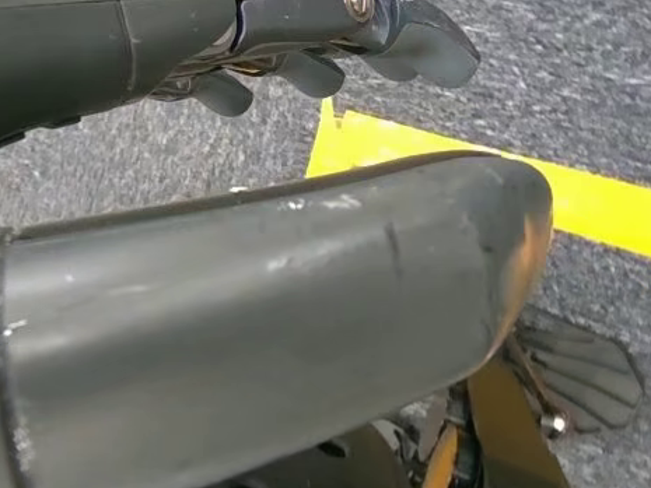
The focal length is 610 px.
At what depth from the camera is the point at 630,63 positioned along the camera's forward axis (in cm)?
58.9

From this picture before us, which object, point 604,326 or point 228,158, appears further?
point 228,158

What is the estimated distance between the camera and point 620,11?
59.2 cm

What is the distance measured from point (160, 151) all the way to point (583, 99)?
0.631m

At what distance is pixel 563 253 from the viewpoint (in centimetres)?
62.9

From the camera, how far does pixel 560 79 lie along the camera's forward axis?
622 mm

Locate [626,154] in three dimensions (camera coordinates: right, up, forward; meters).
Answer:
(0.295, 0.088, 0.596)

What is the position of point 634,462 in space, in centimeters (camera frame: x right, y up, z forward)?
(30.2, -21.3, 60.6)

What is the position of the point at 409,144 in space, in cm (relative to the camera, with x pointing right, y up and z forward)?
(9.9, 11.9, 72.1)

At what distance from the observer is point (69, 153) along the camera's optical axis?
1084 millimetres

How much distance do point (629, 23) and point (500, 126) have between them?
156 millimetres

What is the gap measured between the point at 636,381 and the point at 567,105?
280mm

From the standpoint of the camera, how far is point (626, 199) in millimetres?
597

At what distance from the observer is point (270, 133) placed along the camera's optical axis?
0.843 meters

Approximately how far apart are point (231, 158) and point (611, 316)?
0.539 metres

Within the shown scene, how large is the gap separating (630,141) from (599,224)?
0.086 m

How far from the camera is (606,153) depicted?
0.606 metres

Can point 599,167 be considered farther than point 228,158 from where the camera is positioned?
No

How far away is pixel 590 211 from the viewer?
24.21 inches

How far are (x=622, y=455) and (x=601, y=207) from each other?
0.804ft
